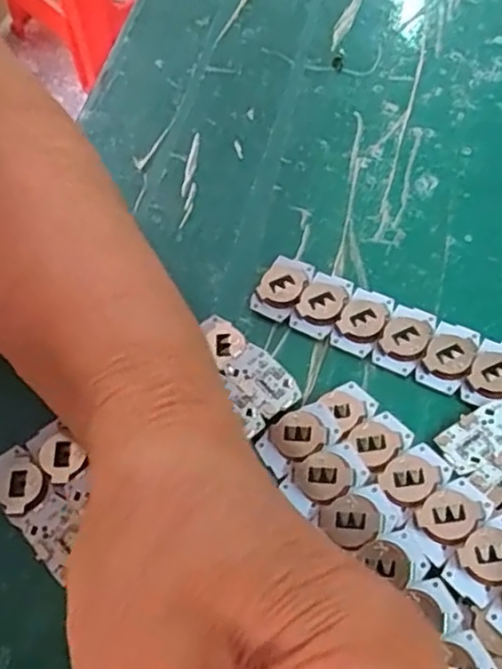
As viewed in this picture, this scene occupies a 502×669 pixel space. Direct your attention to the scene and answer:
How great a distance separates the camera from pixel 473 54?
35.6 centimetres

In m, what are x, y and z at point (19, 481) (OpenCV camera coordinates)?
(-0.082, 0.053, 0.237)

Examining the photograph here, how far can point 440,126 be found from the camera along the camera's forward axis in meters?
0.329

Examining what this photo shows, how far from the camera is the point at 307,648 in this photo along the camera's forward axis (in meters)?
0.118

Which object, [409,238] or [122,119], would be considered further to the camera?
[122,119]

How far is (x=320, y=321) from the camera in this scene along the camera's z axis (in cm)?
26.8

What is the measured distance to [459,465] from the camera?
23.0 centimetres

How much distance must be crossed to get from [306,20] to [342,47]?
3.1cm

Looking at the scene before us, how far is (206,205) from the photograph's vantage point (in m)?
0.312

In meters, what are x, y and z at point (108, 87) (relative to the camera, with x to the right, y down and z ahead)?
(-0.072, -0.125, 0.363)

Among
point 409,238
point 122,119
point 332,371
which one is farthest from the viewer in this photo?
point 122,119

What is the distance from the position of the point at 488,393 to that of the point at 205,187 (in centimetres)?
15.9

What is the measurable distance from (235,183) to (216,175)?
0.037ft

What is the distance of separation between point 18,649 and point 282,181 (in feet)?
0.728

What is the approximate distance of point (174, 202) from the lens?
0.316m

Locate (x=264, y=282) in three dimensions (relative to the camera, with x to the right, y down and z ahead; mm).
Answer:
(6, -20, 276)

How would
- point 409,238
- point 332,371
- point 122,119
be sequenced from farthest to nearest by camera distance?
1. point 122,119
2. point 409,238
3. point 332,371

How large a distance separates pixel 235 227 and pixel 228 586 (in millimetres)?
202

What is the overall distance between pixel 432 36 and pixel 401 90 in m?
0.048

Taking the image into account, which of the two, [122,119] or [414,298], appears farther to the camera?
[122,119]

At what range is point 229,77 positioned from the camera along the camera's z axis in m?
0.360

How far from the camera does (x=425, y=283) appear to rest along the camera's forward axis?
0.278 m
